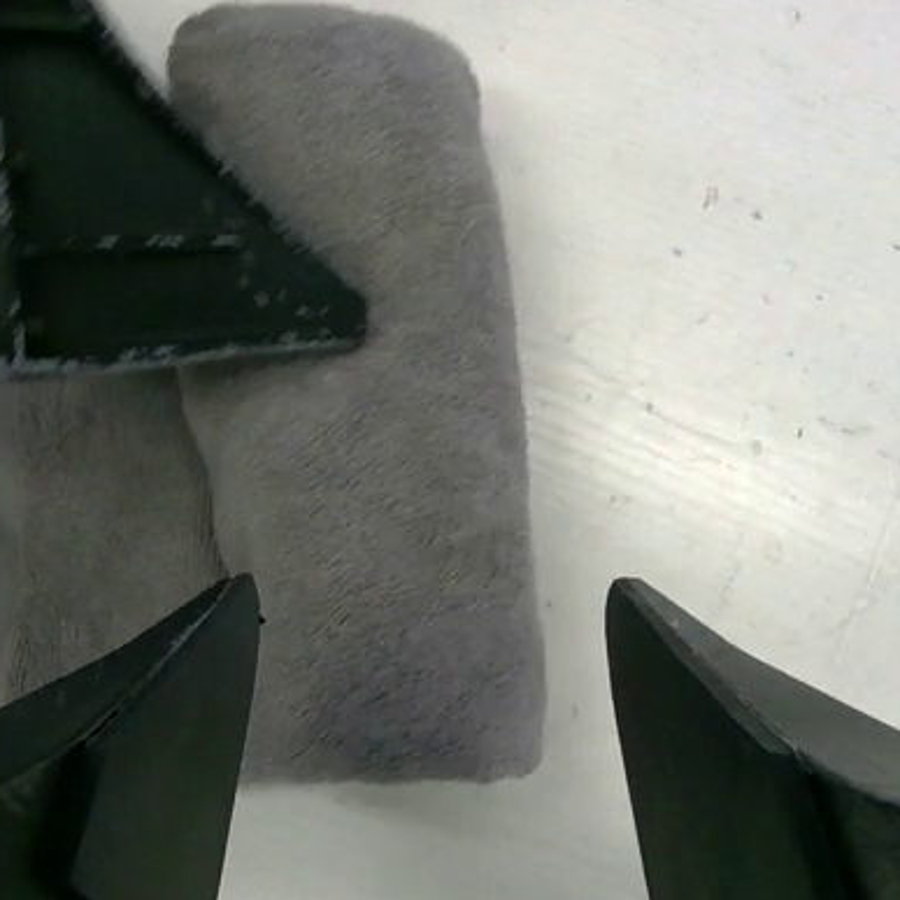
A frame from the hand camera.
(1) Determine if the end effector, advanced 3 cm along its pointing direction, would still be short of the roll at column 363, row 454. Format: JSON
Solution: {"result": true}
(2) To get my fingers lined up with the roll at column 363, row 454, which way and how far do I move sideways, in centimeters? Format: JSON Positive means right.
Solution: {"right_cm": -1.5}
